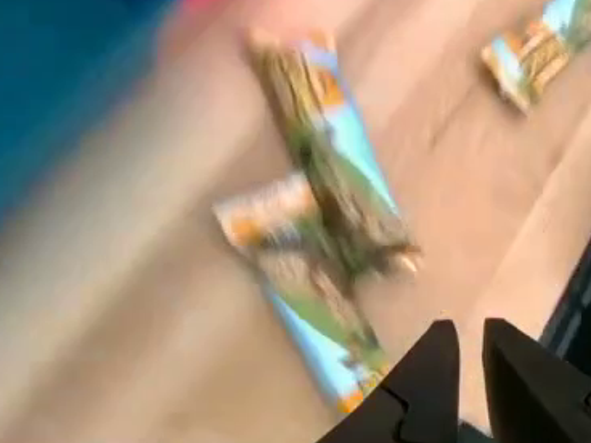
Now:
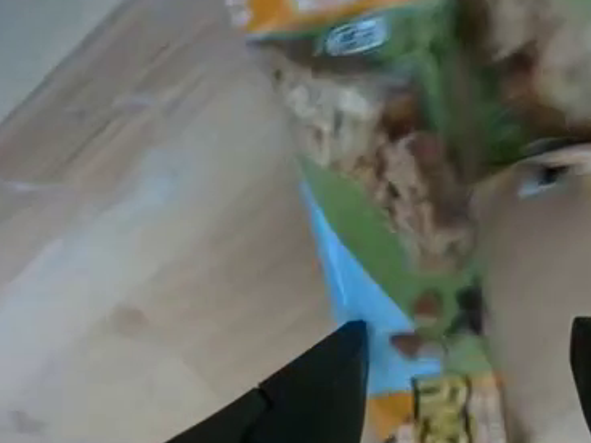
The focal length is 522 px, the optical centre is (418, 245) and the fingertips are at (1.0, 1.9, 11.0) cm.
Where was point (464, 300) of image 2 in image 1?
[367, 333]
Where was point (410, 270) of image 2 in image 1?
[341, 328]
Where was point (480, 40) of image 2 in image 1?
[340, 223]
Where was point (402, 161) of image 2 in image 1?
[321, 276]
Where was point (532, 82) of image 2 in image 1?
[366, 236]
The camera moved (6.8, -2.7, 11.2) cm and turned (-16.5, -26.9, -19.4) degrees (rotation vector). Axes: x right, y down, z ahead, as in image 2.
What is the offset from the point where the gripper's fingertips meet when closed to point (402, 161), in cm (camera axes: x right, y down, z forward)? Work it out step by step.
Match in image 1: (321, 276)
Lens distortion: small
With the camera's turn undone = (321, 276) rotated by (16.5, 26.9, 19.4) degrees = (591, 130)
Disparity in x = 591 - 402 = 189 px
Pixels from centre = 591 - 418 = 173 px
Depth = (focal length * move right - pixels from centre * move ahead) / disparity = (522 * 6.8 - 173 * 11.2) / 189 = (3549.6 - 1937.6) / 189 = 1612 / 189 = 8.5 cm
Right of the camera = (x - centre x) * depth / focal length = (402 - 418) * 8.5 / 522 = -0.3 cm
Down from the camera = (y - centre y) * depth / focal length = (161 - 245) * 8.5 / 522 = -1.4 cm
From the fingertips = (right, down, depth) - fingertips = (-0.3, -1.4, 8.5) - (1.0, 1.9, 11.0) = (-1.3, -3.3, -2.5) cm
Between the fingers? no
